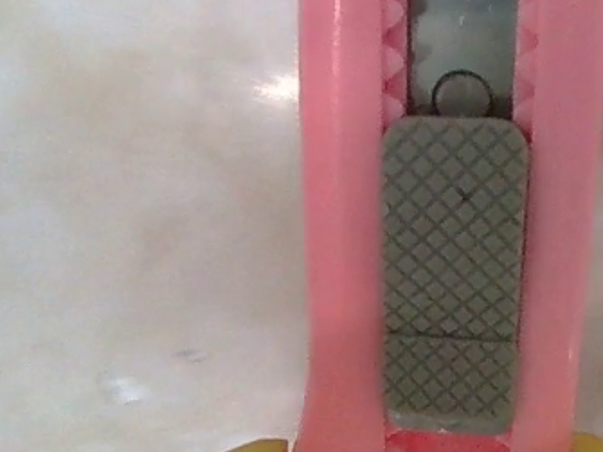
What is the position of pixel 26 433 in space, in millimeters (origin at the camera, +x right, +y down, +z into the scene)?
(-51, 39, 142)

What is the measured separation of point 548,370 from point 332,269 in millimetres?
25

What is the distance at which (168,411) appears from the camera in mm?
131

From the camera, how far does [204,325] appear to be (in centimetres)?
12.2

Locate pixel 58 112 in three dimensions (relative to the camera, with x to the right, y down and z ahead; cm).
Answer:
(-3.8, -1.8, 11.8)

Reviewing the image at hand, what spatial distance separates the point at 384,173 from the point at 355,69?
1.0cm

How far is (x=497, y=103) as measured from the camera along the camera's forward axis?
2.80 inches

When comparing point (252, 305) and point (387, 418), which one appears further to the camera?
point (252, 305)

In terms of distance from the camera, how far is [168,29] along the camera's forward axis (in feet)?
0.353

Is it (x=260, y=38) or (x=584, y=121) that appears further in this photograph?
(x=260, y=38)

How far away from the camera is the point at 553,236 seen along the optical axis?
6.6cm

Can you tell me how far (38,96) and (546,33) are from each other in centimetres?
8.5

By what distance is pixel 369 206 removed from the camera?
6.9cm

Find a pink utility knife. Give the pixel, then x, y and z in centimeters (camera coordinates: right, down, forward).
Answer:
(450, 222), at (1.4, 0.0, 6.7)

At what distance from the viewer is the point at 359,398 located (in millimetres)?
76

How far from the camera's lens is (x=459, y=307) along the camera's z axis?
7.0 centimetres

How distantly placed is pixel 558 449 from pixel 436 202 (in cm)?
3.2
